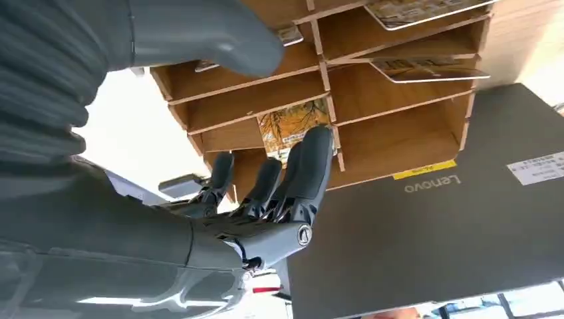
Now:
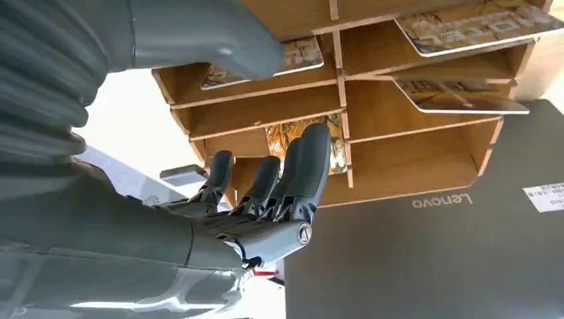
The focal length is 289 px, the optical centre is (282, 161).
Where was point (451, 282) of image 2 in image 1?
[448, 257]
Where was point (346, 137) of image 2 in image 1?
[333, 121]
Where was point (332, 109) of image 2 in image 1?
[318, 95]
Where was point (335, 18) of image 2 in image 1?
[312, 8]
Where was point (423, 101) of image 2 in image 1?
[397, 74]
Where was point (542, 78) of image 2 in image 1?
[513, 62]
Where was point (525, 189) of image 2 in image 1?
[508, 165]
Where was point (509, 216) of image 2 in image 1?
[496, 191]
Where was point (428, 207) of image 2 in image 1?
[420, 190]
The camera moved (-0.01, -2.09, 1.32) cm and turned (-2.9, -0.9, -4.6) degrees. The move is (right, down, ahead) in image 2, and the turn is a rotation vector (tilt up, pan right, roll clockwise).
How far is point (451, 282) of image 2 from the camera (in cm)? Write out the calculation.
Same point in image 1: (448, 257)
Lens distortion: small
Without the rotation = (448, 257) rotated by (2.9, 0.9, 4.6) degrees = (444, 255)
Shift in y = 255 − 282 = -27 px
Pixels from centre = 255 − 161 = 94 px
Depth = (focal length × move down − pixels from centre × move ahead) / shift = (289 × (-2.09) − 94 × 1.32) / (-27) = (-604.01 − 124.08) / (-27) = -728.09 / (-27) = 27.0 cm
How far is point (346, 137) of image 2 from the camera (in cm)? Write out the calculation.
Same point in image 1: (333, 121)
Lens distortion: small
Without the rotation = (333, 121) rotated by (2.9, 0.9, 4.6) degrees = (342, 110)
Shift in y = 110 − 137 = -27 px
Pixels from centre = 110 − 161 = -51 px
Depth = (focal length × move down − pixels from centre × move ahead) / shift = (289 × (-2.09) − (-51) × 1.32) / (-27) = (-604.01 − (-67.32)) / (-27) = -536.69 / (-27) = 19.9 cm
